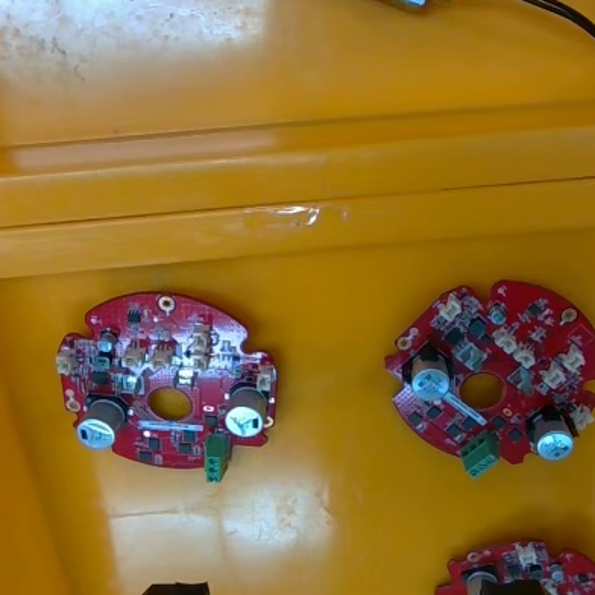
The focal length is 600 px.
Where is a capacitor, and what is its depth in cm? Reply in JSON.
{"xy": [102, 422], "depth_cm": 24.4}
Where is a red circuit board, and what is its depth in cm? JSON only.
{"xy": [530, 336], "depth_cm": 25.1}
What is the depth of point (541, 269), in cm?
25.3
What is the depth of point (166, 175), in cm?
17.2
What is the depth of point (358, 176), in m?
0.175
